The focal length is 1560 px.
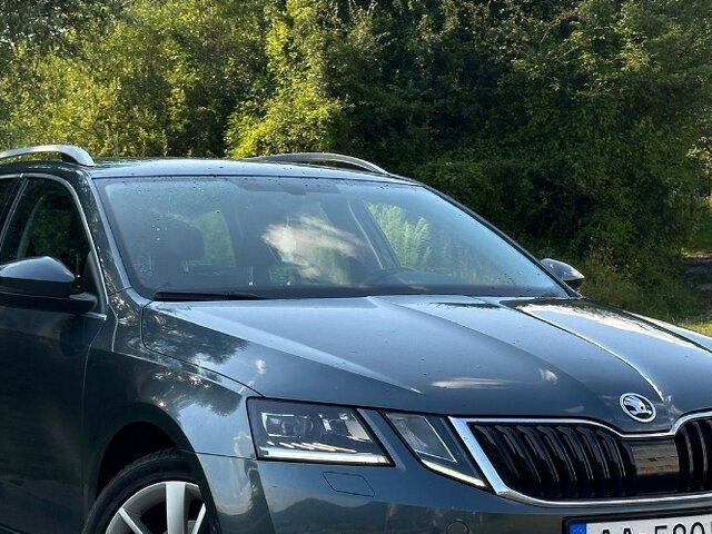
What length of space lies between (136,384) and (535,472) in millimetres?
1341

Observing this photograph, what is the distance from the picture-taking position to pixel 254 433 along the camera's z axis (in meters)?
4.35

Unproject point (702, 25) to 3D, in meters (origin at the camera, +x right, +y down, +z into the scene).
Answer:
(8.51, -5.93, 38.73)

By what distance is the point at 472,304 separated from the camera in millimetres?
5316

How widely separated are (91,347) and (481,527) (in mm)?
1629

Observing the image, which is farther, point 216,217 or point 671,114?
point 671,114

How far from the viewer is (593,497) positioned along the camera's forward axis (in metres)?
4.23

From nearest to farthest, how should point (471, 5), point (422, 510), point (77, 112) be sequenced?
point (422, 510) < point (471, 5) < point (77, 112)

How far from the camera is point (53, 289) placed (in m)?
5.22

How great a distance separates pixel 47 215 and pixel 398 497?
2388mm

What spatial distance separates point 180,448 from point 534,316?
4.29 feet

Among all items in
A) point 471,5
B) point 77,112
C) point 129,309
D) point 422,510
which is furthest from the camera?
point 77,112

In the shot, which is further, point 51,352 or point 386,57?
point 386,57

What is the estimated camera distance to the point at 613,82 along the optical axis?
37485 mm

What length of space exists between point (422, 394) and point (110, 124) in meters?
43.1

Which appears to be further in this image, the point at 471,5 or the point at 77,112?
the point at 77,112

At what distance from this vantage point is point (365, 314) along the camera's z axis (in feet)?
16.3

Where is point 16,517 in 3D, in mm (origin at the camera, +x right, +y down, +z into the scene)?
(-1231, 908, 5583)

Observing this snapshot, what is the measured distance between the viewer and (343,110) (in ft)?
127

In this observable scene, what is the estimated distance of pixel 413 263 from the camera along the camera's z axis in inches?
228

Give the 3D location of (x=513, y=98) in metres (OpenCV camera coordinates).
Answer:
(3.90, -4.16, 38.87)

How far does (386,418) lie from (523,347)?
0.61 m

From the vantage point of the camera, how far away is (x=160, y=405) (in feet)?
15.4
